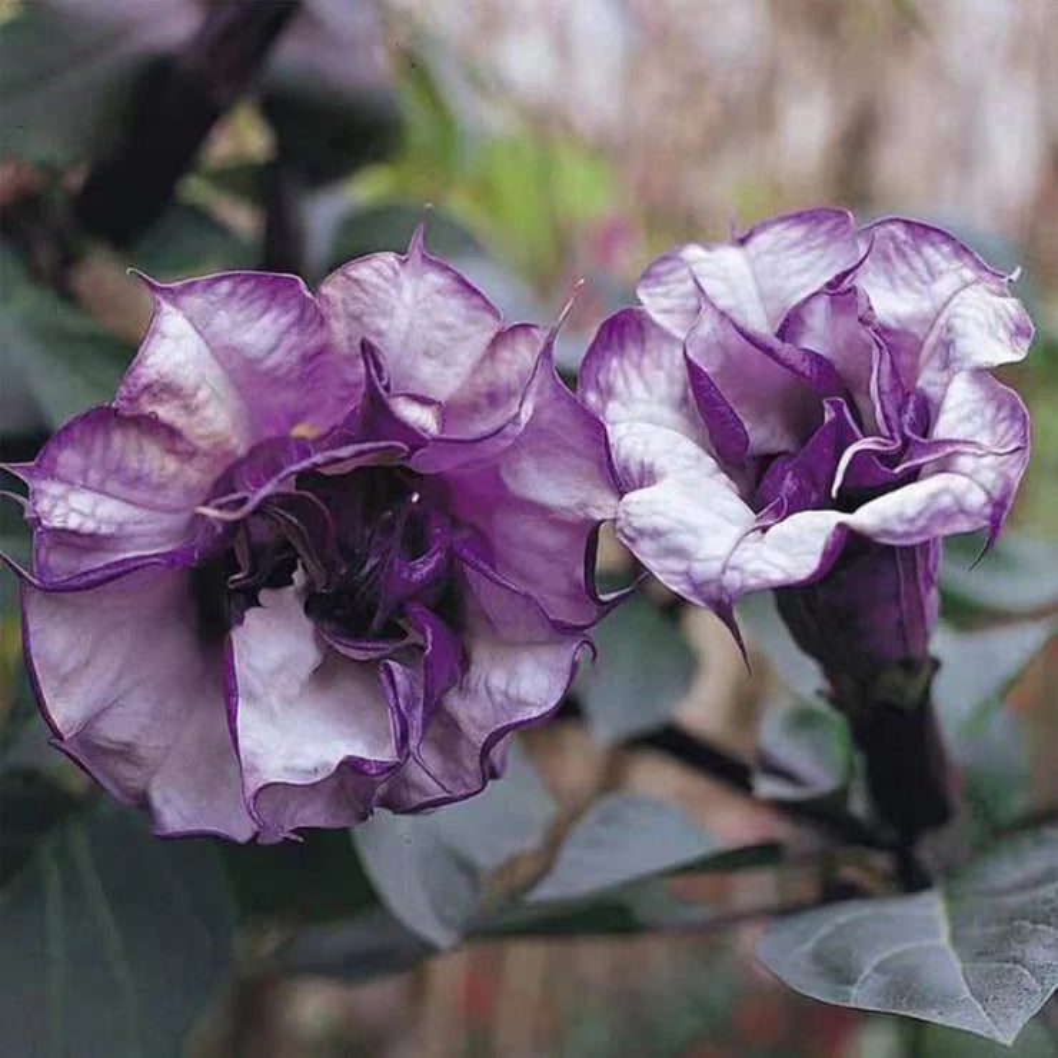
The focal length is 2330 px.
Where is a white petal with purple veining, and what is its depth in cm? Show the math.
Location: (140, 696)
Endpoints: (75, 594), (238, 839)
Size in pixels = √((238 − 75)² + (839 − 594)²) = 294 px
True size ≈ 5.0 cm
Distance = focal length × true size / size in pixels = 2330 × 5.0 / 294 = 39.6 cm
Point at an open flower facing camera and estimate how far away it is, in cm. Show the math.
Location: (315, 551)
Endpoints: (83, 765), (542, 332)
Size in pixels = √((542 − 83)² + (765 − 332)²) = 631 px
True size ≈ 10.5 cm
Distance = focal length × true size / size in pixels = 2330 × 10.5 / 631 = 38.8 cm
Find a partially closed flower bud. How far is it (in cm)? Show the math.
Location: (817, 432)
Endpoints: (778, 218), (872, 737)
Size in pixels = √((872 − 778)² + (737 − 218)²) = 527 px
True size ≈ 9.0 cm
Distance = focal length × true size / size in pixels = 2330 × 9.0 / 527 = 39.8 cm
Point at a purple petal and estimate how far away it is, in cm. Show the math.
Location: (545, 499)
Endpoints: (542, 605), (548, 356)
Size in pixels = √((548 − 542)² + (605 − 356)²) = 249 px
True size ≈ 4.2 cm
Distance = focal length × true size / size in pixels = 2330 × 4.2 / 249 = 39.3 cm
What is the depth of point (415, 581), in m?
0.393
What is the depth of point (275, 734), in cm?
38.1
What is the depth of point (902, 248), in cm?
40.5
